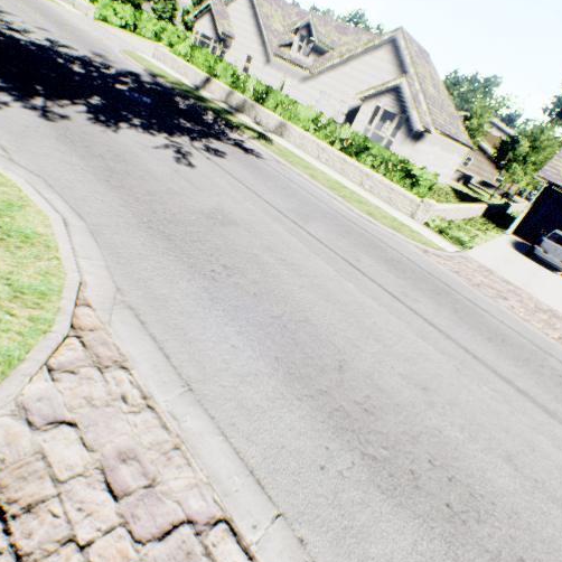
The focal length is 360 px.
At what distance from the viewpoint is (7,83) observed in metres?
8.28

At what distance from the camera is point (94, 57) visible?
1508cm

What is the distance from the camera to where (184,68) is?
809 inches

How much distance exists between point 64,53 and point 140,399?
1609 centimetres

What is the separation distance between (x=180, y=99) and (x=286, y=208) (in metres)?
9.93

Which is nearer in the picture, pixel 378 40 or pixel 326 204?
pixel 326 204

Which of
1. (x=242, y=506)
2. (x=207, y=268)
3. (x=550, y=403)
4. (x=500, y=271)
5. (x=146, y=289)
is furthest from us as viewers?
(x=500, y=271)

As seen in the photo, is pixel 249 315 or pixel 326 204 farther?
pixel 326 204

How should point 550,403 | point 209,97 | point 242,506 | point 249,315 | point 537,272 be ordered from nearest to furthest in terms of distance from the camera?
1. point 242,506
2. point 249,315
3. point 550,403
4. point 537,272
5. point 209,97

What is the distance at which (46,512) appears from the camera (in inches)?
96.2

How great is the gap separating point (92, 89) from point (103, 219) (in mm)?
8271

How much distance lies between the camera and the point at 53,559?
2.29 meters

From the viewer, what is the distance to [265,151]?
13440 mm

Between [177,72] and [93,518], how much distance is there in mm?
24038

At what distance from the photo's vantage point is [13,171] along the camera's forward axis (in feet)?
17.7

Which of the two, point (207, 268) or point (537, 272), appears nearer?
point (207, 268)

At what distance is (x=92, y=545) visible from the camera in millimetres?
2421

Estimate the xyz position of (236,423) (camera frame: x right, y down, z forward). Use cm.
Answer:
(-43, 136, 359)

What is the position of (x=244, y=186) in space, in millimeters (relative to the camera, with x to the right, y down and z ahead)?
(-970, -2532, 9283)

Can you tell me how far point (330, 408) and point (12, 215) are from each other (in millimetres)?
4639

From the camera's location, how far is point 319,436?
3894mm

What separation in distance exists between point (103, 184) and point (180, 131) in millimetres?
5668

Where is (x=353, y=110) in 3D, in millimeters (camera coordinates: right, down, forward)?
(5163, -12303, 24857)
